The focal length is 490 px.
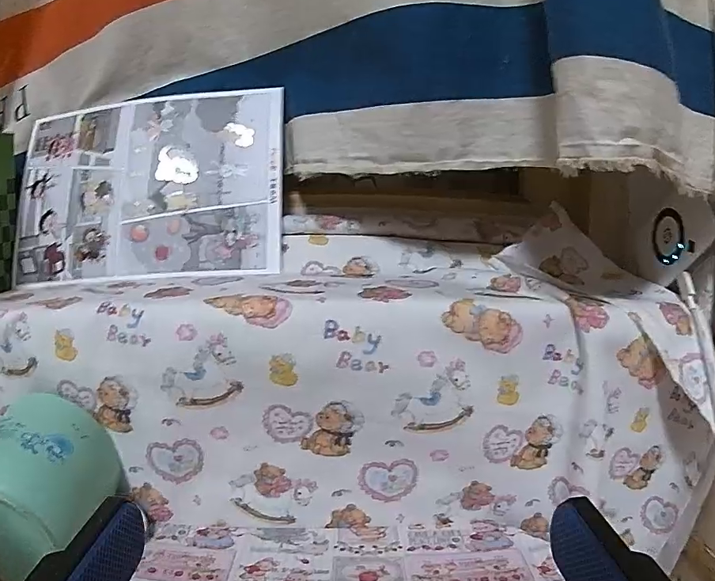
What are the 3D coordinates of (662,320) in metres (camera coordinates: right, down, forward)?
(0.198, 0.013, 0.272)

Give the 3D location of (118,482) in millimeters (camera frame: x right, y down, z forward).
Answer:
(-151, 116, 261)

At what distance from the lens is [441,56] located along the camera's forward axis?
279mm

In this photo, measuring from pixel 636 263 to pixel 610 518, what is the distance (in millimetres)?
202

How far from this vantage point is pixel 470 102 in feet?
0.932

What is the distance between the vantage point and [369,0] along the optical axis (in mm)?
281

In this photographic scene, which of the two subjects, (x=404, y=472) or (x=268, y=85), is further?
(x=268, y=85)

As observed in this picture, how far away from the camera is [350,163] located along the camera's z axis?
0.329m

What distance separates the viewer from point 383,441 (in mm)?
276

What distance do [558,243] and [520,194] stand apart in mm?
80

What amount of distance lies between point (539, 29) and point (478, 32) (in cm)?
4.1

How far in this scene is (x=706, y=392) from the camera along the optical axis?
256 mm

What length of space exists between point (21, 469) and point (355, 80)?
31.3 centimetres

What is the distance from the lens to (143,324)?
25.3cm

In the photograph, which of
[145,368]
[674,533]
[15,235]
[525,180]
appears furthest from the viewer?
[525,180]

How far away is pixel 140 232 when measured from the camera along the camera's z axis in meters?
0.347

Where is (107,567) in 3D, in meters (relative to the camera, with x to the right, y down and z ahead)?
(-0.052, 0.056, 0.079)

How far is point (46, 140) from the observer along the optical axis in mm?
352

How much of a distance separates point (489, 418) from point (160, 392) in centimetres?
19.5

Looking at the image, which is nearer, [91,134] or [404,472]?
[404,472]

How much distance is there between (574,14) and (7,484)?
362 mm

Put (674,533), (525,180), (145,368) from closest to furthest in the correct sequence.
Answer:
(145,368)
(674,533)
(525,180)
